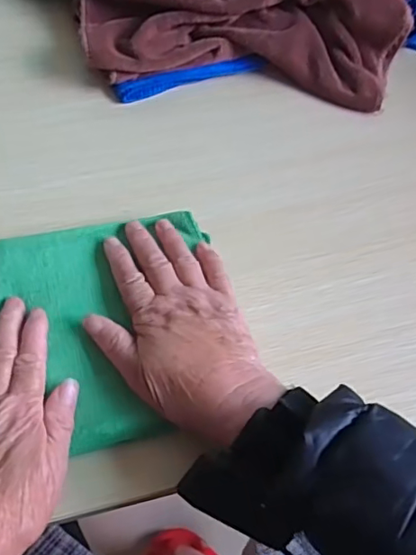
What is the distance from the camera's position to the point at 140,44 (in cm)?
50.5

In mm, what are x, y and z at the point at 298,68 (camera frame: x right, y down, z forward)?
(84, -195, 537)

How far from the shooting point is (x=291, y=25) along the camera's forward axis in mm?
532

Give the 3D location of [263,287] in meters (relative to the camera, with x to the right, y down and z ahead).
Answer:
(0.043, 0.009, 0.435)

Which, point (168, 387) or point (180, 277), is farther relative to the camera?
point (180, 277)

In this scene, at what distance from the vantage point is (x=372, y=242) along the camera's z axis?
464 mm

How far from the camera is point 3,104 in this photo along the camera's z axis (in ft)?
1.649

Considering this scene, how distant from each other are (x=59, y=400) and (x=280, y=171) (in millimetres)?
278

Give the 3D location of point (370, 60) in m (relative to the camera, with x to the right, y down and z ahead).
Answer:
(0.158, -0.210, 0.561)

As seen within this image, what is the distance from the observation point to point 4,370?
336mm

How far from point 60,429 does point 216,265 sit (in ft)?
0.523

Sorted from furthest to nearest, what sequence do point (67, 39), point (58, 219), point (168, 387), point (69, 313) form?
point (67, 39)
point (58, 219)
point (69, 313)
point (168, 387)

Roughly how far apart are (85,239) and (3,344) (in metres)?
0.104

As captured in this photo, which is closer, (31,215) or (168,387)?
(168,387)

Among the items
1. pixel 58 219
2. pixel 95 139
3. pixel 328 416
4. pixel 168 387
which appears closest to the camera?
pixel 328 416

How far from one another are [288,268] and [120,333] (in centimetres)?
15.9

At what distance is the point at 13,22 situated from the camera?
1.818ft

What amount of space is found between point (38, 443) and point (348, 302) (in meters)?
0.253

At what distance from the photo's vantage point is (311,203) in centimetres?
48.0

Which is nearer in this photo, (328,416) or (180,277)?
(328,416)

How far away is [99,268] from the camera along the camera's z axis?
1.313ft

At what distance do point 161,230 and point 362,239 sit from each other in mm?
170

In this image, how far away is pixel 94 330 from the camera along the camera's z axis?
361 millimetres
